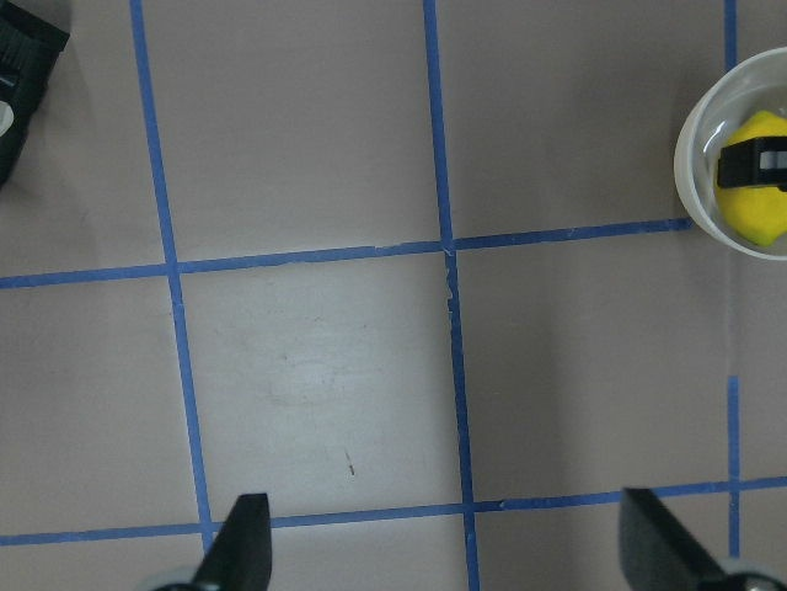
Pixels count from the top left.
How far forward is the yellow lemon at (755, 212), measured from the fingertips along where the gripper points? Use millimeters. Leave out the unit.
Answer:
285
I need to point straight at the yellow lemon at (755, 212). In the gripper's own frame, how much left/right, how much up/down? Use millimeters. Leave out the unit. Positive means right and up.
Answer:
257, 91
